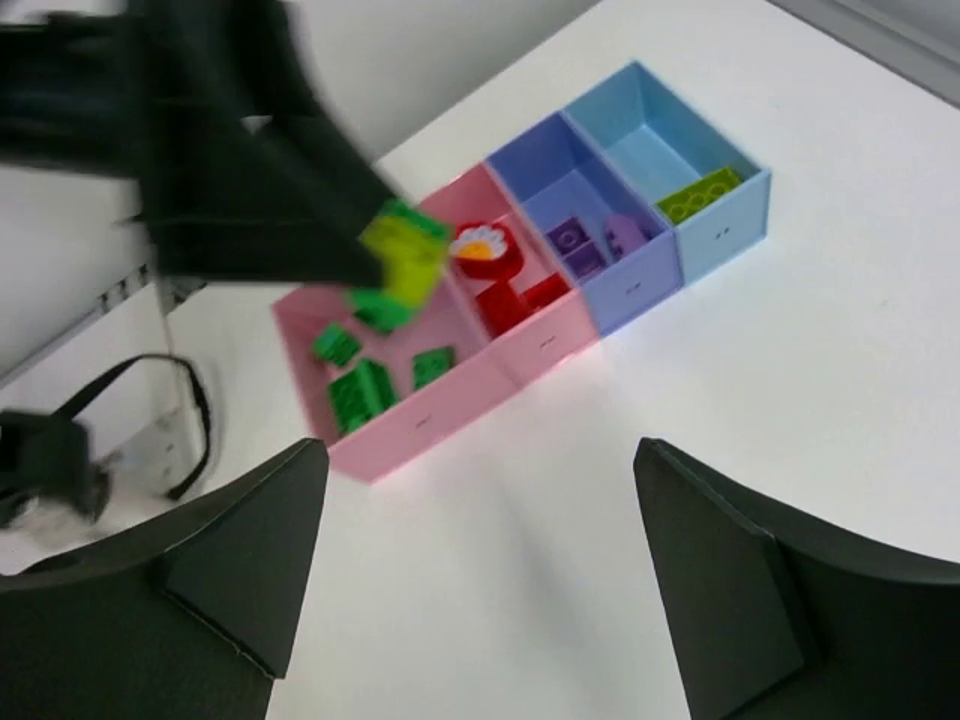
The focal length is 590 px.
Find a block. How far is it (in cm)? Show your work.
Position in the image: (431, 363)
Endpoints: (415, 373), (455, 353)
Apparent size = √((455 − 415)² + (373 − 353)²) = 45 px
True size ≈ 3.7 cm
Depth = focal length × true size ÷ apparent size = 590 × 3.7 ÷ 45 = 48.5 cm
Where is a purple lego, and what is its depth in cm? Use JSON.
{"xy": [624, 236], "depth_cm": 45.8}
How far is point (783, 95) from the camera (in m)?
0.498
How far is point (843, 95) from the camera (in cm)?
47.7
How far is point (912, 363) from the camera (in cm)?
37.8
